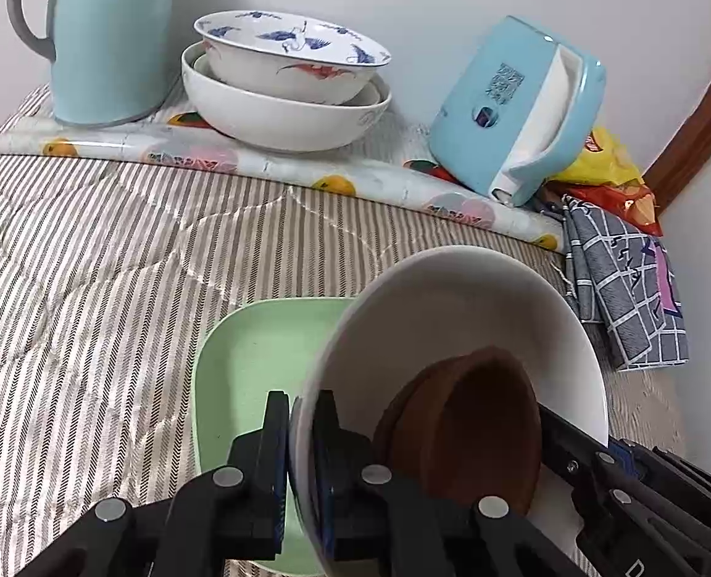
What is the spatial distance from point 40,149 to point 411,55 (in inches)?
16.49

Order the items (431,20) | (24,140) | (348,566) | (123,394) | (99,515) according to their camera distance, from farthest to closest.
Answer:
1. (431,20)
2. (24,140)
3. (123,394)
4. (348,566)
5. (99,515)

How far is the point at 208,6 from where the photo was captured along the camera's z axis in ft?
1.026

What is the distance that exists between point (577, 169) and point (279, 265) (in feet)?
1.346

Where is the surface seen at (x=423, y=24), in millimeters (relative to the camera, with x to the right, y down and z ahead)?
(93, -313, 368)

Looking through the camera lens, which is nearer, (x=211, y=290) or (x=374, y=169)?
(x=211, y=290)

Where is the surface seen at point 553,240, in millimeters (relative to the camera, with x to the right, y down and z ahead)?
(227, -55, 387)

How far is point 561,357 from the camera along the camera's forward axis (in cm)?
13.5

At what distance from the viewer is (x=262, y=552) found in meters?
0.061

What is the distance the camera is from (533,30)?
0.909 ft

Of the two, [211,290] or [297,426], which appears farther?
[211,290]

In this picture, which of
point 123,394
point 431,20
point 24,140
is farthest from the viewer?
point 431,20

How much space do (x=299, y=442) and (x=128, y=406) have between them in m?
0.150

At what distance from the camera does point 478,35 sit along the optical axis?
379 millimetres

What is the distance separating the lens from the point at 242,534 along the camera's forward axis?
6.1cm

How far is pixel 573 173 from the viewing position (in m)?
0.425

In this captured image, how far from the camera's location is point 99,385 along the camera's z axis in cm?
17.6

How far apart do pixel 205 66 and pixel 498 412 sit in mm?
339

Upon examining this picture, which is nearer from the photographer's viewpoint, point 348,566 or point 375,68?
point 348,566

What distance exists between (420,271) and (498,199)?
302 millimetres

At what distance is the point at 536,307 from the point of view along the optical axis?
5.26 inches

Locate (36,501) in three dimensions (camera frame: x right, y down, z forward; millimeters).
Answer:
(-167, 116, 124)

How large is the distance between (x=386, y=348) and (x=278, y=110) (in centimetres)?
20.2
